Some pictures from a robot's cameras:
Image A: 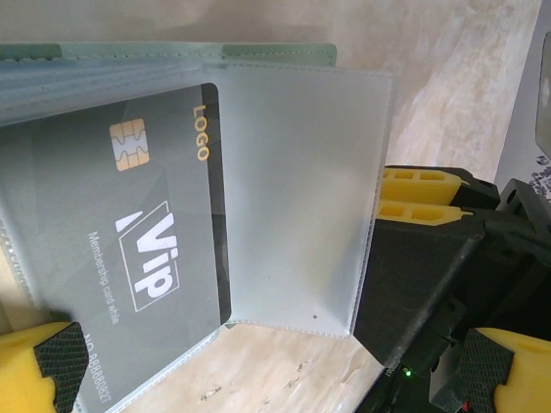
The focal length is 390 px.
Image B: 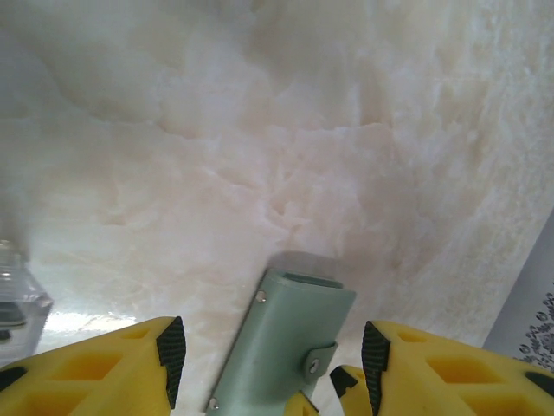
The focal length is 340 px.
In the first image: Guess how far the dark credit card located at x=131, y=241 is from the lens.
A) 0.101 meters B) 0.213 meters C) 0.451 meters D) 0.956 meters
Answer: A) 0.101 meters
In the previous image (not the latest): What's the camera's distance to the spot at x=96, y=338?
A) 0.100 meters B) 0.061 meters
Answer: A) 0.100 meters
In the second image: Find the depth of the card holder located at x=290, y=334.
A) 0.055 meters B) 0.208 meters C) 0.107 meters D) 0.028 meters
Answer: B) 0.208 meters
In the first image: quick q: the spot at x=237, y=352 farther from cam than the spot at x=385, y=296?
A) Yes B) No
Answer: A) Yes
